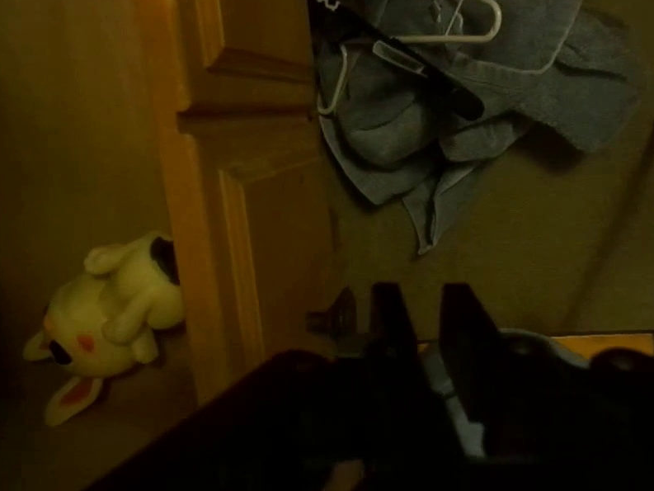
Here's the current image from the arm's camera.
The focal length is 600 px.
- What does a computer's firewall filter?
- Network traffic
- What's the depth of the dark knob at 341,317 in this frame?
- 10.6 in or so.
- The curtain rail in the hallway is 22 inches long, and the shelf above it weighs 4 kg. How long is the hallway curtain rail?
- The hallway curtain rail is 22 inches long.
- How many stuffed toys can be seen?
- One stuffed toy
- Say whether the point at 572,209 is located less than 16 in from the camera that shot this.
- no
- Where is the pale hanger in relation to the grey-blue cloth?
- The pale hanger is on the grey-blue cloth.
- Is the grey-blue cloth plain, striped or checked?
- Plain
- the depth at the point at 273,110?
- Estimated at 10.3 in.
